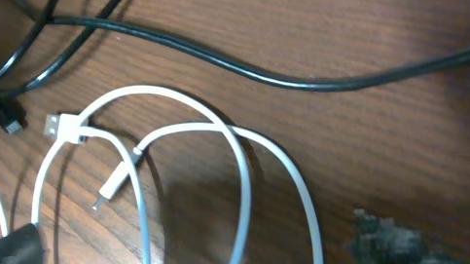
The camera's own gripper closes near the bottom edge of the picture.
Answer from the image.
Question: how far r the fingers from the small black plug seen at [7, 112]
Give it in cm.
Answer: 14.2 cm

